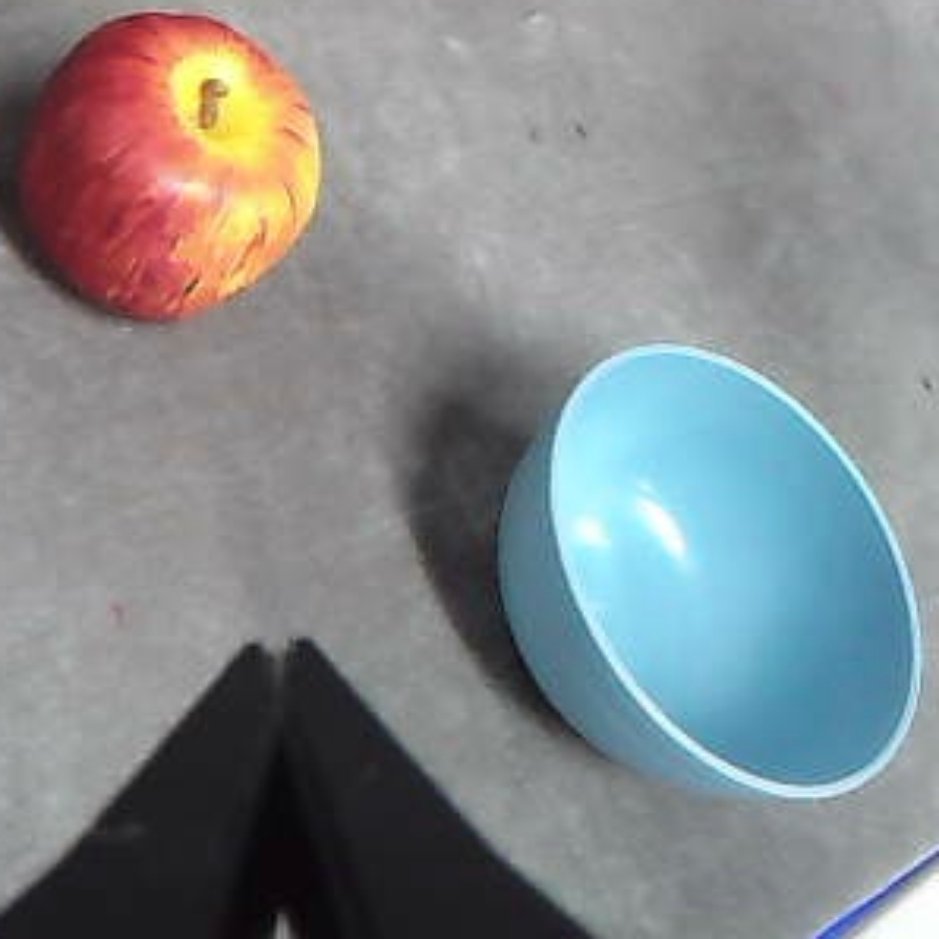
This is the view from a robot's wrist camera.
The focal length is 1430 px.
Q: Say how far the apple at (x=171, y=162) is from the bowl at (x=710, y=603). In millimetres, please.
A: About 213 mm
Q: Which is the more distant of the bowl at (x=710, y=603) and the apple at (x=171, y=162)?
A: The bowl
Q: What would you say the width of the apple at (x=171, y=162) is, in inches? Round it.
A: About 3 in
